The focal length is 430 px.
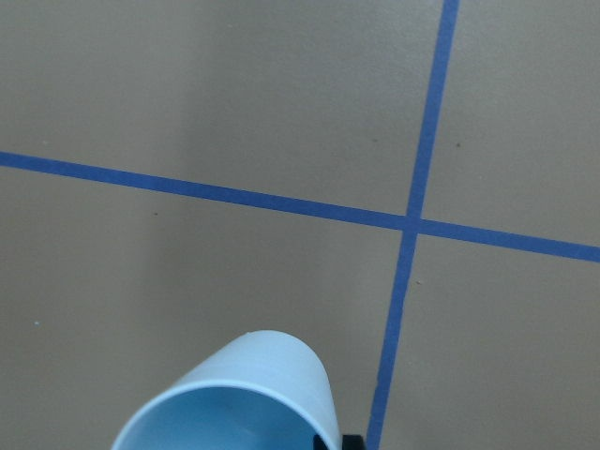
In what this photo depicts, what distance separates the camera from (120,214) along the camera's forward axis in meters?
0.307

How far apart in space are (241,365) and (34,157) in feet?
0.793

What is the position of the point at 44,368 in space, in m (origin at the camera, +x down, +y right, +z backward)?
(0.106, -0.187, -0.318)

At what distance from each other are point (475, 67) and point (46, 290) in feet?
1.102

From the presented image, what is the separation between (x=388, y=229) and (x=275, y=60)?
138 millimetres

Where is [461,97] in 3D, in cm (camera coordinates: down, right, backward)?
(-8.4, 10.8, -28.7)

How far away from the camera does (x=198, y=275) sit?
30.6cm

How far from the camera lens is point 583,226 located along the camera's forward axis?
286 millimetres

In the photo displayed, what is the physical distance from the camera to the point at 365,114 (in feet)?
0.956

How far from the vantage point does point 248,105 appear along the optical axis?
296 mm

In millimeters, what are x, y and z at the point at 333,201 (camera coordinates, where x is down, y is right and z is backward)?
(-16, 24, -297)

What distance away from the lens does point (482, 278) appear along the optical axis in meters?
0.293

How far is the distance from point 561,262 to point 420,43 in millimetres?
173

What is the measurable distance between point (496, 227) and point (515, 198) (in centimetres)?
2.3

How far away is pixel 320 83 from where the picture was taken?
292 millimetres

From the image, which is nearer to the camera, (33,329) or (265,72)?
(265,72)

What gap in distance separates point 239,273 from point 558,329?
0.220 metres

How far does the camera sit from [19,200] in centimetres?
31.1

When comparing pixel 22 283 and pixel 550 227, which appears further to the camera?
pixel 22 283

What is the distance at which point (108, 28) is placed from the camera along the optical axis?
299 millimetres

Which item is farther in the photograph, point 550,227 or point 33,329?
point 33,329
